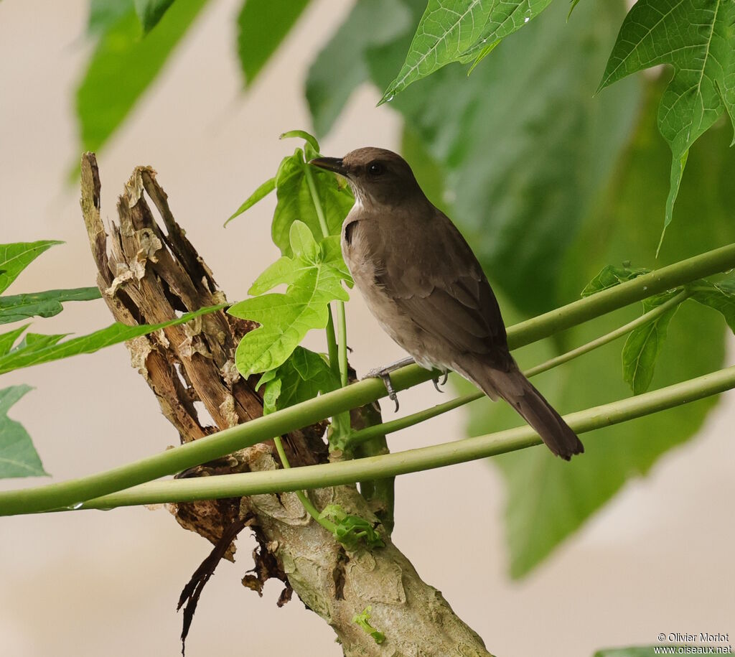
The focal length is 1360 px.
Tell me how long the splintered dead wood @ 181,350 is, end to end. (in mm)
229 millimeters.
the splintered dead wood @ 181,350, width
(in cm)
6.8 centimeters.
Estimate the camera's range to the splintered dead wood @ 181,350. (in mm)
716 millimeters.
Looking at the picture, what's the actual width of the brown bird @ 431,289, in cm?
6.4 centimeters.
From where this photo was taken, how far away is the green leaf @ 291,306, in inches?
26.2 inches.
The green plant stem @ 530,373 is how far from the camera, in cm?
69.0 centimeters.
